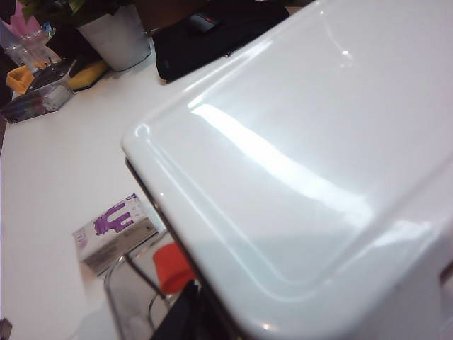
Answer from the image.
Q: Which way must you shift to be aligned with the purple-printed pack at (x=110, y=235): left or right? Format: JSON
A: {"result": "left"}
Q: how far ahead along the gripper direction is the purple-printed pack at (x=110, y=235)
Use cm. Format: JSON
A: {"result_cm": 17}
